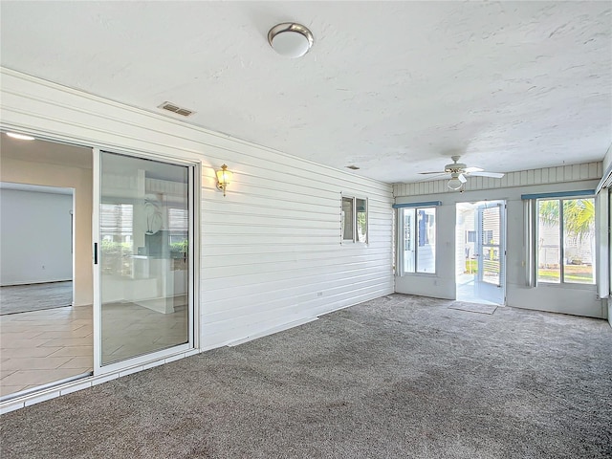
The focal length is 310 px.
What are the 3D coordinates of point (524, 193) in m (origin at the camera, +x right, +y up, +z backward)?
(4.40, 0.72, -6.21)

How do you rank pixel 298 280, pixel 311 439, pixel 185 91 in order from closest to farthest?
1. pixel 311 439
2. pixel 185 91
3. pixel 298 280

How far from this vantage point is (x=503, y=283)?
646 cm

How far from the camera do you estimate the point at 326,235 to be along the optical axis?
5.82 meters

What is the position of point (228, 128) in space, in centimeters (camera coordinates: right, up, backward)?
(-98, 127, -388)

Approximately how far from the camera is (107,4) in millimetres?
1794

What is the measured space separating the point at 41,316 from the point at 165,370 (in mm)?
3638

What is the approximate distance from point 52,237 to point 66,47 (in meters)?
8.97

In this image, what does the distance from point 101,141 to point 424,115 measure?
3.36 meters

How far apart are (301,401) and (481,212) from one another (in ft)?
20.9

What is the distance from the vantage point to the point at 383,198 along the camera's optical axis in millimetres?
7598

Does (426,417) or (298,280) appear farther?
(298,280)

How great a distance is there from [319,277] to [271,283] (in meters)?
1.21

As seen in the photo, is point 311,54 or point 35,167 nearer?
point 311,54

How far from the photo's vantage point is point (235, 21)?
1938mm

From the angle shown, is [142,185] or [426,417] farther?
[142,185]

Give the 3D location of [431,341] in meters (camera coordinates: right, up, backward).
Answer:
(1.72, -1.54, -4.22)

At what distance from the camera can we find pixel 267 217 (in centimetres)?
465

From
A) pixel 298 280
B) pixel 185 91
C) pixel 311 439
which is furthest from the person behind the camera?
pixel 298 280

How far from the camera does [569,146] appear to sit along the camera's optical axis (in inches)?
179

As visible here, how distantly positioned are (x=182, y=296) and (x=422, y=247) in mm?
5864

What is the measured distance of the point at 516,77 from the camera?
2.60 m

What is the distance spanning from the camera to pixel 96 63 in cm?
243
